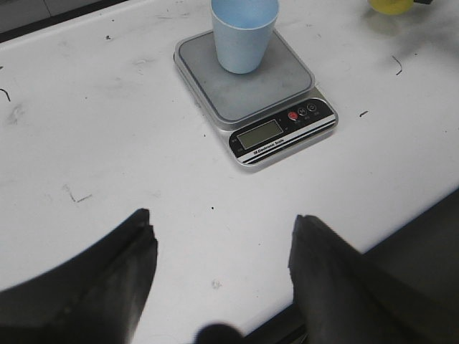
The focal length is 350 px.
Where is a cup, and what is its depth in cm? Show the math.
Position in the image: (247, 21)
Edges: (214, 36), (270, 36)
Apparent size = 270 - 214 = 56 px
True size ≈ 6.3 cm
Distance = focal length · true size / apparent size = 350 · 6.3 / 56 = 39.4 cm
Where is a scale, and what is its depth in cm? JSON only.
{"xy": [268, 112], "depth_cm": 43.0}
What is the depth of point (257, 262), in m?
0.37
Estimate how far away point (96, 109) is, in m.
0.45
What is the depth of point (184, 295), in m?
0.35
